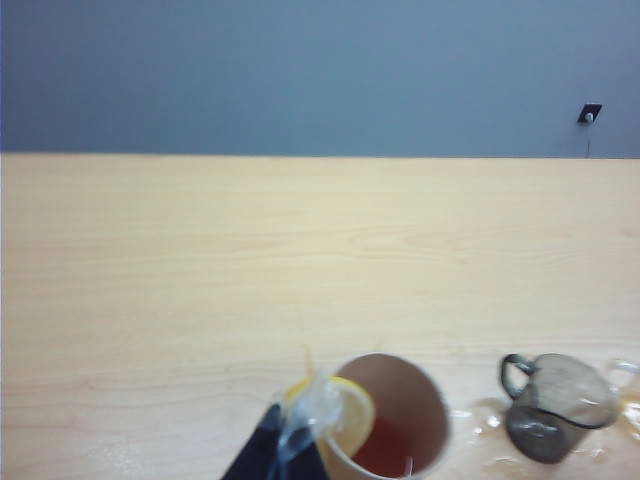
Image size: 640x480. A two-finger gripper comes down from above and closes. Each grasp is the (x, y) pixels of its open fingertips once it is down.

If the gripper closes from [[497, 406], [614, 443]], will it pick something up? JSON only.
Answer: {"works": true}

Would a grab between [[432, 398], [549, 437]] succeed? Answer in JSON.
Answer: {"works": false, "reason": "finger_hits_object"}

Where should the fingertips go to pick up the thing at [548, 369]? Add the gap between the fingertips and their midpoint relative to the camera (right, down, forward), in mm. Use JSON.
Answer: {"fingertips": [[494, 358], [590, 458]], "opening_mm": 90, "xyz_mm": [155, 120, 336]}

